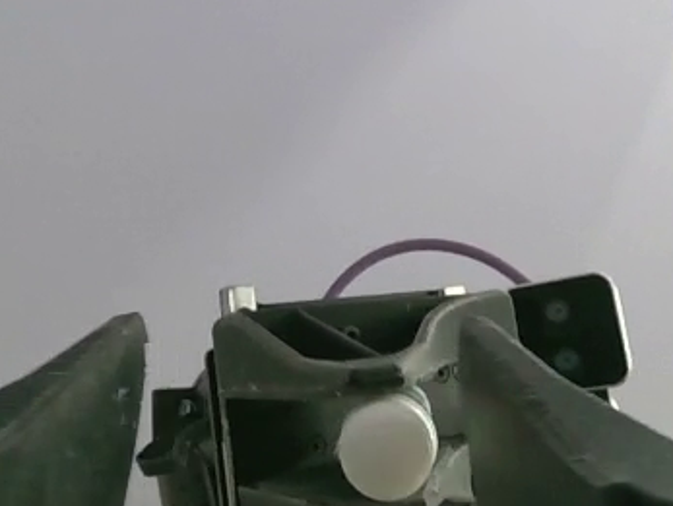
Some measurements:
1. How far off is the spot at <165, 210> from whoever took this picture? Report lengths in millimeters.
759 millimeters
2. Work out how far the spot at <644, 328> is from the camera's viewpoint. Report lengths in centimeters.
86.9 centimeters
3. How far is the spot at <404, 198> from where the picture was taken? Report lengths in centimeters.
79.7 centimeters
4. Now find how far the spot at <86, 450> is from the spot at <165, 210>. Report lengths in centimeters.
66.3 centimeters
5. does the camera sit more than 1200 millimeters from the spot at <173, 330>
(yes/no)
no
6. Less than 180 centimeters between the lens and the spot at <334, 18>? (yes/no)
yes
